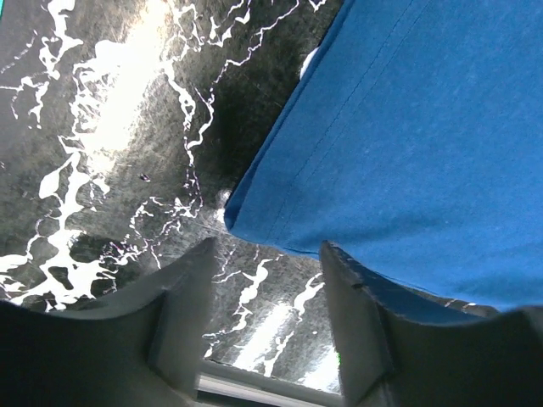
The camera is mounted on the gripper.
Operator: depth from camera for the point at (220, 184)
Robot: 15.9 centimetres
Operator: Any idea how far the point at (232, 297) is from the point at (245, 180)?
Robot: 7.6 centimetres
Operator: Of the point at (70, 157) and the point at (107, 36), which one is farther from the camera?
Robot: the point at (70, 157)
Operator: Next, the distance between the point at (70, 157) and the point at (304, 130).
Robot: 10.4 centimetres
